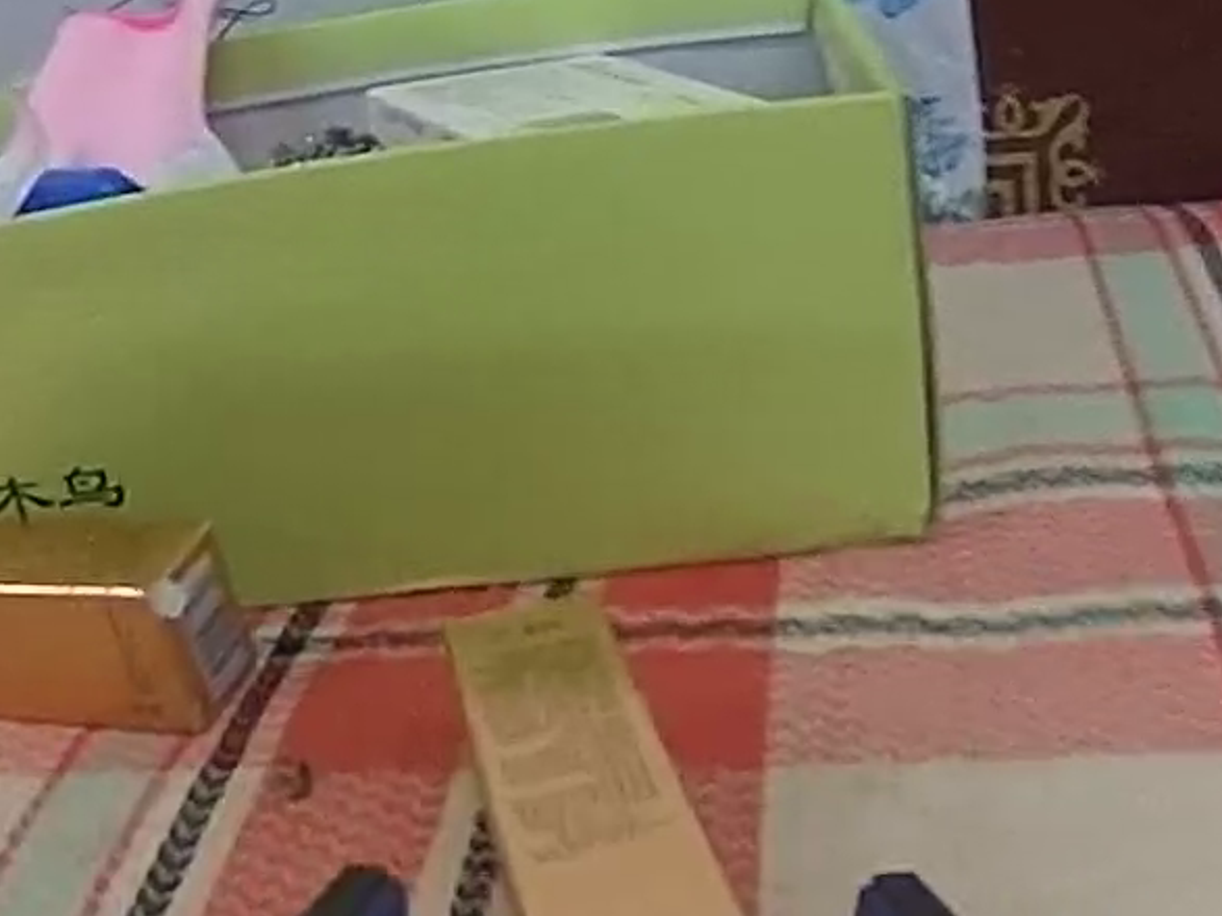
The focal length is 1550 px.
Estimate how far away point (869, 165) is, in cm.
25.1
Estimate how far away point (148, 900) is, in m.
0.221
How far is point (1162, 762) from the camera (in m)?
0.221
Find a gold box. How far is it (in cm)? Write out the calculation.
Position in the image: (13, 617)
Opposite edges: (38, 721), (52, 519)
Size in the image = √((52 - 38)² + (721 - 519)²) = 202 px
True size ≈ 3.7 cm
Distance = focal length × true size / size in the image = 1550 × 3.7 / 202 = 28.4 cm
